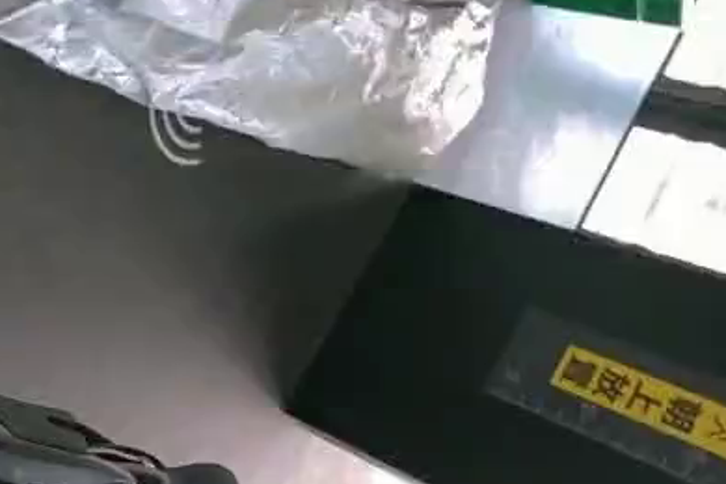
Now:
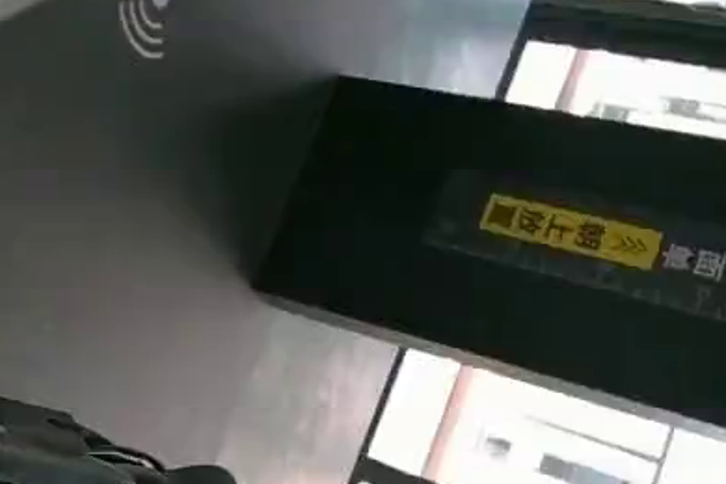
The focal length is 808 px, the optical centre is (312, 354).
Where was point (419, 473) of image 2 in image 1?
out of view
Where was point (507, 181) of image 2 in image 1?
[589, 333]
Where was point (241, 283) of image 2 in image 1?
[270, 404]
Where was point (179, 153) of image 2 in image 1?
[210, 269]
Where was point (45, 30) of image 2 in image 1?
[52, 136]
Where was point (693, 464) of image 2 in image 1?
out of view
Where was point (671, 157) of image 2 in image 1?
out of view
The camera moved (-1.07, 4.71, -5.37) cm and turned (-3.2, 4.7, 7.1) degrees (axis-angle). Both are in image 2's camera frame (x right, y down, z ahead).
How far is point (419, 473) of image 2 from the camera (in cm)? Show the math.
Match in image 1: out of view, so can't triangulate
Estimated depth ≈ 265.2 cm
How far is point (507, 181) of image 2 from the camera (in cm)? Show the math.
Match in image 1: (589, 333)
Lens distortion: small
With the camera's turn undone = (589, 333) rotated by (3.2, -4.7, -7.1) degrees = (511, 259)
Parallax in y = 259 − 181 = 78 px
Pixels from centre = 259 − 354 = -95 px
Depth = (focal length × move down − pixels from centre × move ahead) ÷ parallax = (808 × 4.71 − (-95) × (-5.37)) ÷ 78 = (3805.68 − 510.15) ÷ 78 = 3295.53 ÷ 78 = 42.3 cm
